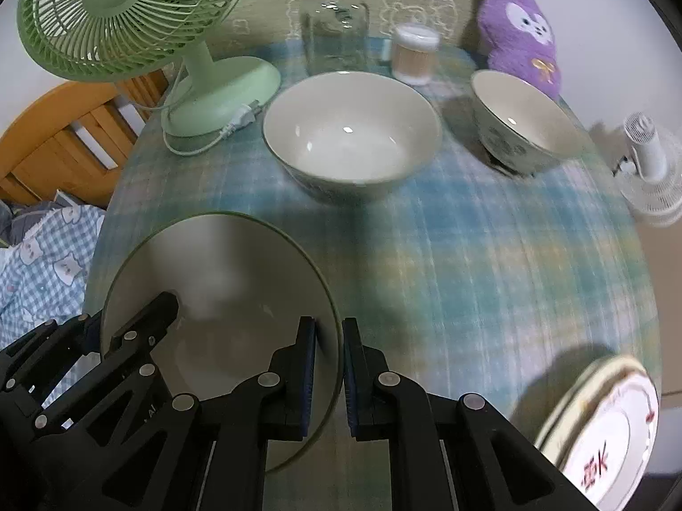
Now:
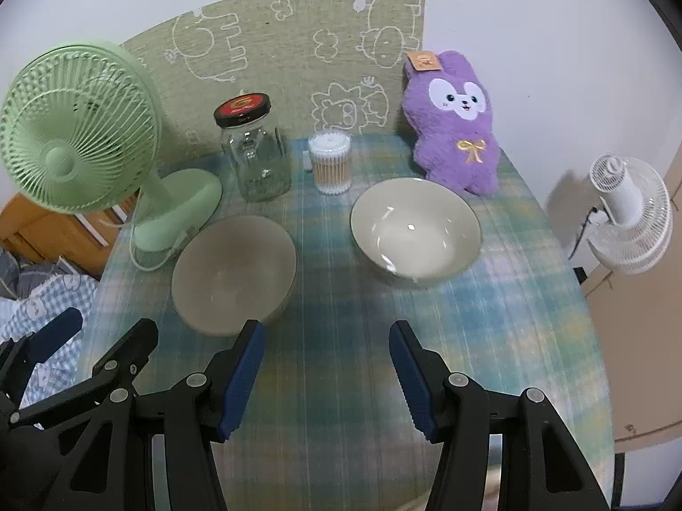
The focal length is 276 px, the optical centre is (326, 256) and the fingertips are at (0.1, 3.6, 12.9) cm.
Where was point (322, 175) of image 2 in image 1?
[407, 64]
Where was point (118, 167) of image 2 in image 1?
out of view
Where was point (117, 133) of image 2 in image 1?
out of view
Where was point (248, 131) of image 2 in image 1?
[340, 3]
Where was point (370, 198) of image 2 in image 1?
[486, 83]
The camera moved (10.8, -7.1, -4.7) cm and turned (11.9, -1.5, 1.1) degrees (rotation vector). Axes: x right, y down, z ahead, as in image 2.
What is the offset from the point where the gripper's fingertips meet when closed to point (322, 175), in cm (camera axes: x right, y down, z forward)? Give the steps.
In image 1: (407, 64)
Lens distortion: too large to triangulate
Depth by eye: about 35.1 cm
Right of the camera: about -0.5 cm
Down from the camera: about -10.6 cm
Offset = (right, down, depth) - fingertips = (-0.5, -10.6, 35.1) - (0.1, 3.6, 12.9) = (-0.6, -14.2, 22.2) cm
Between the fingers? no
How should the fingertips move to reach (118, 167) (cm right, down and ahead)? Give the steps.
In image 1: out of view, so can't triangulate
Depth by eye: about 20.7 cm
Right of the camera: about -20.8 cm
Down from the camera: about -8.9 cm
Offset = (right, down, depth) - fingertips = (-20.8, -8.9, 20.7) - (0.1, 3.6, 12.9) = (-20.9, -12.5, 7.8) cm
Between the fingers? no
